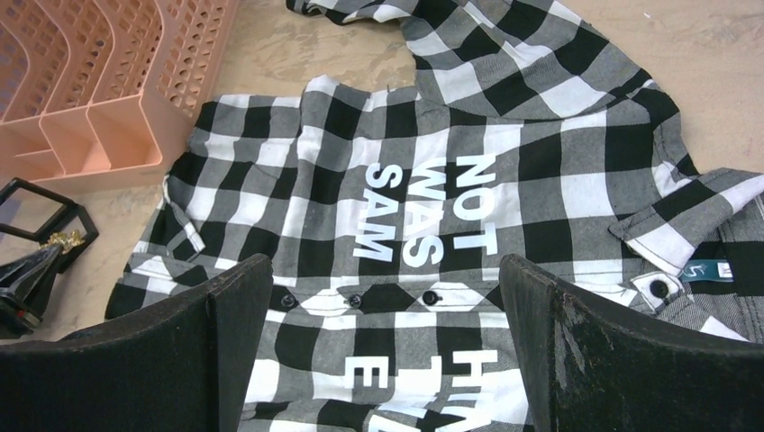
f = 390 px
### Current distance from fingertips to the garment at (386, 188), in mm? Number only.
242

